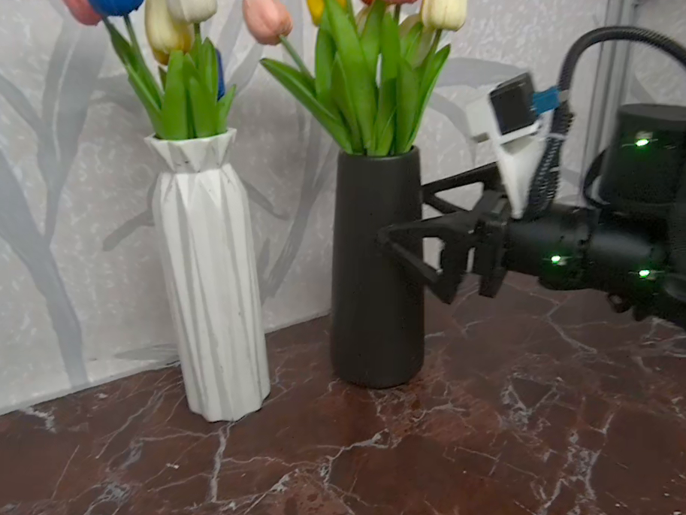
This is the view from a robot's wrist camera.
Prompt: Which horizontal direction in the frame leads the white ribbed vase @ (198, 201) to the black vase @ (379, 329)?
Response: right

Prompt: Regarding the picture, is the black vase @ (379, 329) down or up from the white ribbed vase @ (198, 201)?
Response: down

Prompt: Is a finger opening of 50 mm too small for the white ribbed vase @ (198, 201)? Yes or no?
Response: yes

